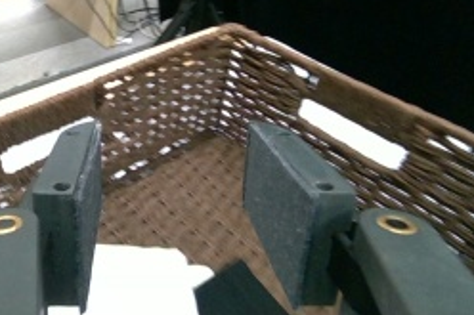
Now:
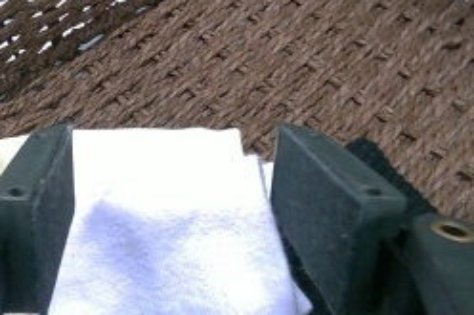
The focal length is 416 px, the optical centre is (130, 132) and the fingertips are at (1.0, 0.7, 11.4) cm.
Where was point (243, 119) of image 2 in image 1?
[183, 248]
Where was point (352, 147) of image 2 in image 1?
[235, 264]
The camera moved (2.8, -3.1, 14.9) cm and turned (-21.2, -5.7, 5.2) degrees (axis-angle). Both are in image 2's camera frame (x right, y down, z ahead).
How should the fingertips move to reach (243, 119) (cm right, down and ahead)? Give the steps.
Same point in image 1: (183, 248)
Lens distortion: small
With the camera's turn undone = (183, 248) rotated by (21.2, 5.7, -5.2) degrees = (227, 85)
Parallax in y = 85 - 119 = -34 px
Pixels from centre = 85 - 132 = -47 px
Depth = (focal length * move down - pixels from centre * move ahead) / parallax = (416 * (-3.1) - (-47) * 14.9) / (-34) = (-1289.6 - (-700.3)) / (-34) = -589.3 / (-34) = 17.3 cm
Right of the camera = (x - centre x) * depth / focal length = (243 - 130) * 17.3 / 416 = 4.7 cm
Down from the camera = (y - centre y) * depth / focal length = (119 - 132) * 17.3 / 416 = -0.5 cm
Offset = (right, down, depth) - fingertips = (4.7, -0.5, 17.3) - (1.0, 0.7, 11.4) = (3.7, -1.2, 5.9) cm
Between the fingers? no
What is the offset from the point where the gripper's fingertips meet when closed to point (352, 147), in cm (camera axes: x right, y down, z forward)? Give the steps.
Same point in image 1: (235, 264)
Lens distortion: small
With the camera's turn undone = (235, 264) rotated by (21.2, 5.7, -5.2) degrees = (280, 96)
Parallax in x = 280 - 352 = -72 px
Pixels from centre = 280 - 130 = 150 px
Depth = (focal length * move right - pixels from centre * move ahead) / parallax = (416 * 2.8 - 150 * 14.9) / (-72) = (1164.8 - 2235) / (-72) = -1070.2 / (-72) = 14.9 cm
Right of the camera = (x - centre x) * depth / focal length = (352 - 130) * 14.9 / 416 = 8.0 cm
Down from the camera = (y - centre y) * depth / focal length = (147 - 132) * 14.9 / 416 = 0.5 cm
Offset = (right, down, depth) - fingertips = (8.0, 0.5, 14.9) - (1.0, 0.7, 11.4) = (7.0, -0.2, 3.5) cm
Between the fingers? no
